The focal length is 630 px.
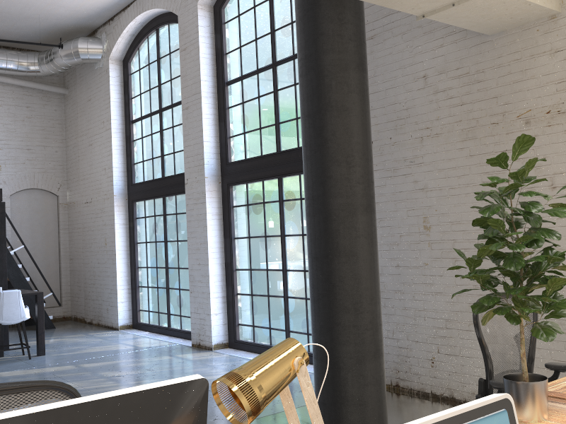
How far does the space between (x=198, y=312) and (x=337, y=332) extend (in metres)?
4.50

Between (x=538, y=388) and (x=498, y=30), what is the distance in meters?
3.38

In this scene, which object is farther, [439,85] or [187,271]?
[187,271]

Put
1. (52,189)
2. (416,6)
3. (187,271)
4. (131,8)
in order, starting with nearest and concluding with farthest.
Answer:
(416,6) < (187,271) < (131,8) < (52,189)

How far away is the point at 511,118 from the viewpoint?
491cm

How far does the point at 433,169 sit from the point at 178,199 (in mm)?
5127

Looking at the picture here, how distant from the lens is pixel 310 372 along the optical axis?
22.4ft

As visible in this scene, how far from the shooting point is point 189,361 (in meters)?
7.71

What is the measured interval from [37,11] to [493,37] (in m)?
8.11

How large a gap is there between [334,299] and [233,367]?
3.12 meters

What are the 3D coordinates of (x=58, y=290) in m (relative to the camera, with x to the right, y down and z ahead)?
(-4.49, 1.58, 12.49)

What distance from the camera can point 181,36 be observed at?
8.92 metres

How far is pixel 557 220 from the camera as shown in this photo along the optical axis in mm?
4628

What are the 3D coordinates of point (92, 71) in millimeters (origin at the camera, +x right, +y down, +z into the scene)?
(-3530, -2613, 11528)

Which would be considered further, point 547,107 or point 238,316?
point 238,316

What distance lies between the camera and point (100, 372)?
7.32 metres

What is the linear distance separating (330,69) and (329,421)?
2.52 m

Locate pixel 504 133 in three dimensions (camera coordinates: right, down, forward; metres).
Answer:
(1.74, -0.62, 4.96)

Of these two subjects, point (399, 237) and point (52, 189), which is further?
point (52, 189)

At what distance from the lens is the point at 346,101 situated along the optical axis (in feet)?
14.8

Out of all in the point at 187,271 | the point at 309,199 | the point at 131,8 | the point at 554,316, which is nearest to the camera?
the point at 554,316

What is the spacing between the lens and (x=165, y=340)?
951 cm

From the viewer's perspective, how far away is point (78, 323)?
12.0 meters
